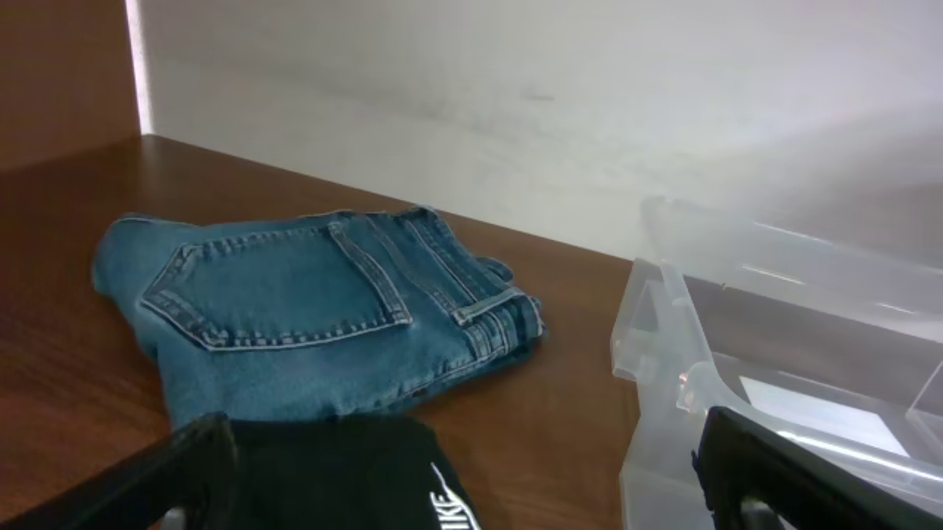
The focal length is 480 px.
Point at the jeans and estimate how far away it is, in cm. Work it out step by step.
Position in the image: (316, 317)
Opposite edges: (128, 321), (538, 311)
Span in the image = sqrt((538 - 128)**2 + (321 - 311)**2) = 410 px
Physical span ~ 28.0 cm
Distance = focal length * physical span / span in the image = 480 * 28.0 / 410 = 32.8 cm
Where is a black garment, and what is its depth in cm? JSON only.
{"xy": [355, 471], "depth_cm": 24.5}
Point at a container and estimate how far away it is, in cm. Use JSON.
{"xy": [781, 324], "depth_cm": 44.7}
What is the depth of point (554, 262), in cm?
57.5
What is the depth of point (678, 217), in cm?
39.8
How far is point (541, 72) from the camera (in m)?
0.546
